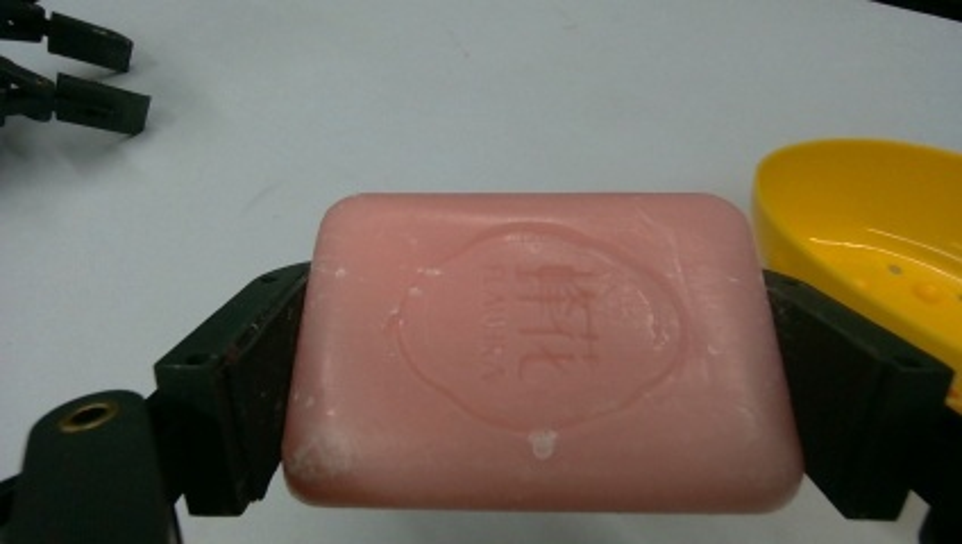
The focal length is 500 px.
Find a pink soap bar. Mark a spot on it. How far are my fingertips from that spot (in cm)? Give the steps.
Where the fingertips would meet: at (519, 300), depth ≈ 11.2 cm
Pink soap bar: at (538, 368), depth ≈ 7.1 cm
Forward = object depth - fingertip depth = 7.1 - 11.2 = -4.1 cm
Right of the fingertips ≈ 0.0 cm
Down from the fingertips ≈ 0.7 cm
Straight-line distance = √(forward² + right² + down²) = √((-4.1)² + 0.0² + 0.7²) = 4.2 cm
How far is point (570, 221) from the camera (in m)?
0.081
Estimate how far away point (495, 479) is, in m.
0.066
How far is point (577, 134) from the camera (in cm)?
25.5
